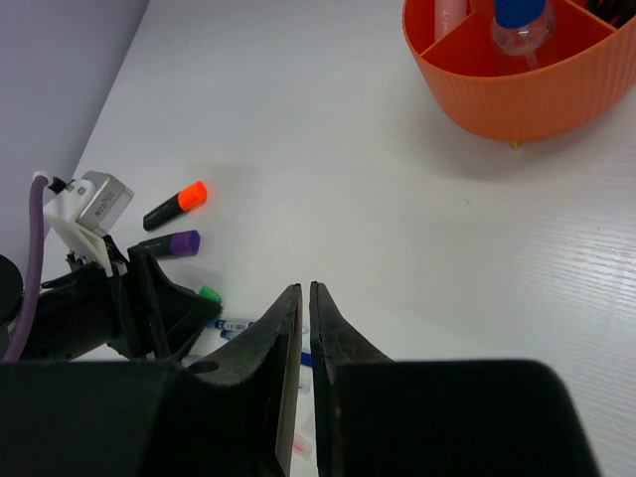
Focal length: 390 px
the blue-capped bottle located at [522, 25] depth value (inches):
8.1
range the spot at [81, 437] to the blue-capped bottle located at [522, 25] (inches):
9.9
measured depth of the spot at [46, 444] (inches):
1.2
